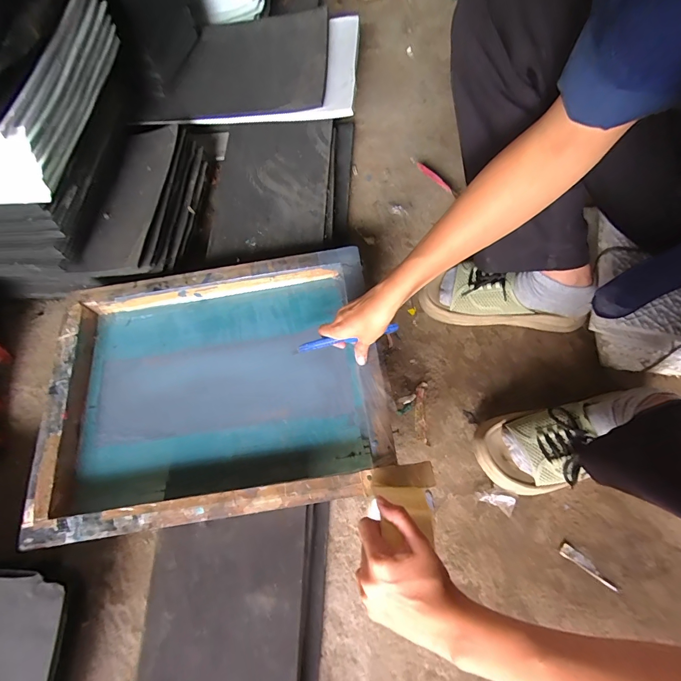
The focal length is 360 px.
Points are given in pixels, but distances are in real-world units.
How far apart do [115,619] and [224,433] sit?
11.12 inches

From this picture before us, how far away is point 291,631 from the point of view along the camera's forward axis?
0.41 meters

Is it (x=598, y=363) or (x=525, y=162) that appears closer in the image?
(x=525, y=162)

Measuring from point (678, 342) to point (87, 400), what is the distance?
0.79 meters

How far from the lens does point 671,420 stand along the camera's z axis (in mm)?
338

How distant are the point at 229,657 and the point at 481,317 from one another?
0.55m

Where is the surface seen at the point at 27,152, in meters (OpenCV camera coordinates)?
(-0.359, -0.215, 0.418)

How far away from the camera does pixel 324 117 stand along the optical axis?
0.67 meters

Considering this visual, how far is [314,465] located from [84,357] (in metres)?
0.37

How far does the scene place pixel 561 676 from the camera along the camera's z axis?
0.24 metres

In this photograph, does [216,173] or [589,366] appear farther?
[216,173]

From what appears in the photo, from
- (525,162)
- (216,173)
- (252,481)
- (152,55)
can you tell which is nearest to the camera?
(525,162)

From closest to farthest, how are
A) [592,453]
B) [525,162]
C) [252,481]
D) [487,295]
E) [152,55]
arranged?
[525,162]
[592,453]
[252,481]
[487,295]
[152,55]

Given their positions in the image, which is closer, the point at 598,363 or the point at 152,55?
the point at 598,363

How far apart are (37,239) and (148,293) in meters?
0.16

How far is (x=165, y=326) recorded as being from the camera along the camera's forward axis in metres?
0.58

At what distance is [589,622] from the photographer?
1.402ft

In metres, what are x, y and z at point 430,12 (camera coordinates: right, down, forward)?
(0.224, -0.814, 0.906)

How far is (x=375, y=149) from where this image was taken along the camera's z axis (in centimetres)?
74.2

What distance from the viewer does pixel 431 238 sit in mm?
376

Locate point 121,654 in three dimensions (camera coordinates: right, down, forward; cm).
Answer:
(-28.6, 41.1, 47.8)

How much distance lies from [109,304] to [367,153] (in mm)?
551

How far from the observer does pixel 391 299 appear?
1.323 ft
